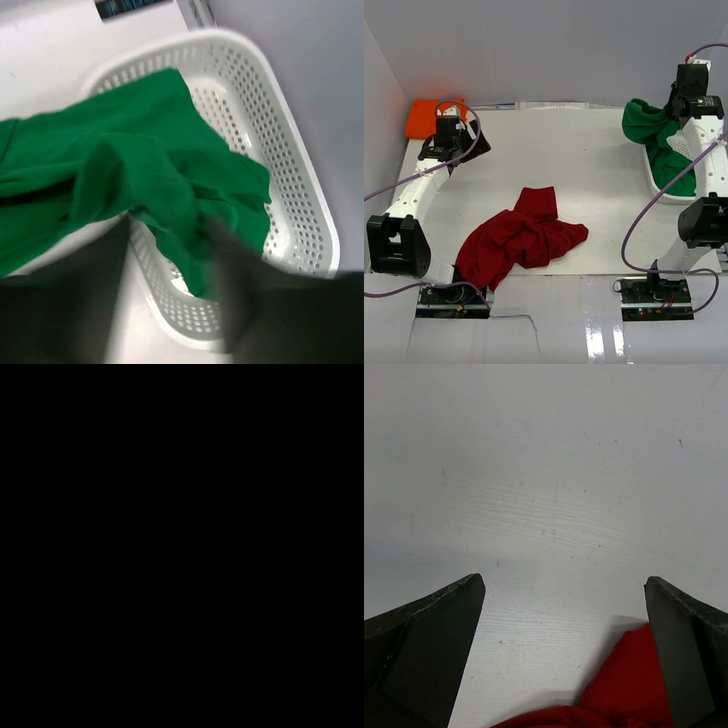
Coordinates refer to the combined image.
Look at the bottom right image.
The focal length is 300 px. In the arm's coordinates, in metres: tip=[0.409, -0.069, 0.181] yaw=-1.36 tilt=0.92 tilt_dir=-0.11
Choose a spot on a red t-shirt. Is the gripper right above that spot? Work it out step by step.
Red t-shirt: at (628, 683)
Where the gripper would land: (507, 561)
Gap right in the image ≈ 0.127 m
Gap up in the image ≈ -0.139 m
Image right, in the arm's axes = (cos(yaw), sin(yaw)) = (cos(-1.36), sin(-1.36)) = (0.209, -0.978)
Image up, in the arm's axes = (-sin(yaw), cos(yaw)) = (0.978, 0.209)
Move = gap right · image right + gap up · image up = 0.127 · (0.209, -0.978) + (-0.139) · (0.978, 0.209) = (-0.109, -0.153) m
Target = tip + move = (0.409, -0.069) + (-0.109, -0.153) = (0.300, -0.222) m
Length of the move = √((-0.109)² + (-0.153)²) = 0.188 m
Lined up (within 0.02 m)? 0.188 ≥ 0.02, so no
